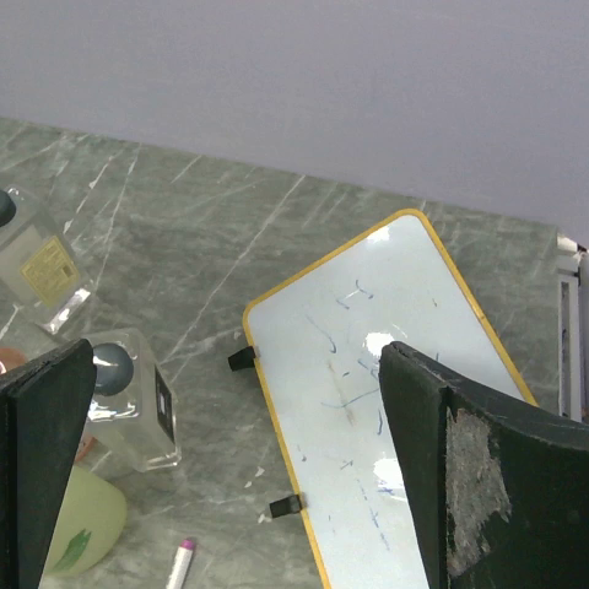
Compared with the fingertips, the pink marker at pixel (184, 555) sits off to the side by 0.058 m left.
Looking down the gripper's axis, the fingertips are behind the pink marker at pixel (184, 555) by 0.006 m.
